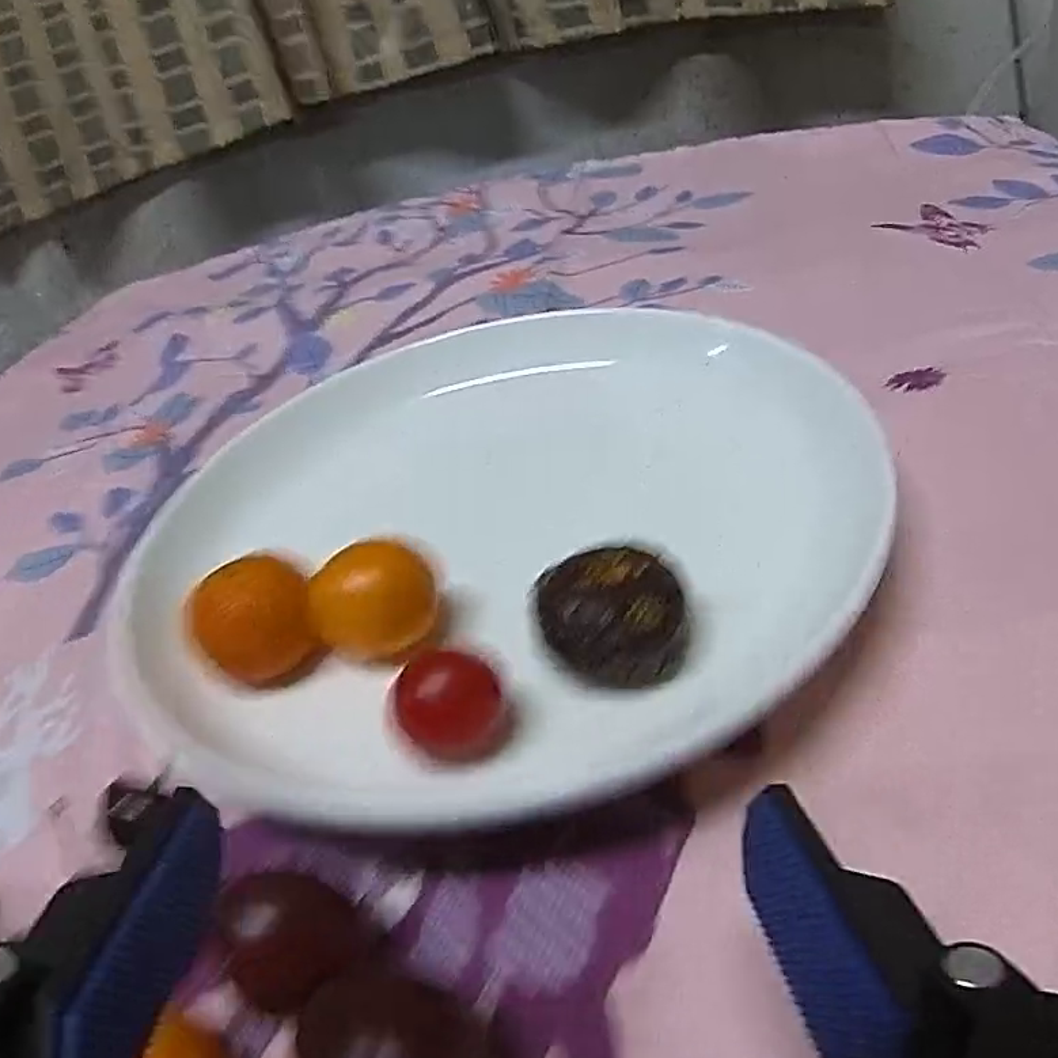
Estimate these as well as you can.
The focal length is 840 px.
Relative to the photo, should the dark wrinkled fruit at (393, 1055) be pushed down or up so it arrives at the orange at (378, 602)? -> up
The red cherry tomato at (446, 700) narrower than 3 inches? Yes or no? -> yes
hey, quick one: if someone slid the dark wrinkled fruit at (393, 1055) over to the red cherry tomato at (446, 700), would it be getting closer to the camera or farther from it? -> farther
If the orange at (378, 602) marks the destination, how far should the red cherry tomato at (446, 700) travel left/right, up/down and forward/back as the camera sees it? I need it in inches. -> left 0.8 inches, up 0.9 inches, forward 1.2 inches
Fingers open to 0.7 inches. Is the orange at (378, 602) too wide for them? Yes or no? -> yes
